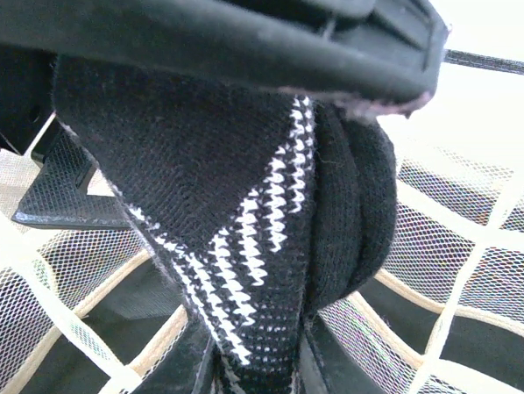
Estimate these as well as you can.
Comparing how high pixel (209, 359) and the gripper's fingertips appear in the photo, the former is lower.
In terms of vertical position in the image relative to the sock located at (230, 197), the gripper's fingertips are further down.
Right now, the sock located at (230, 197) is 4.8cm from the gripper tips.
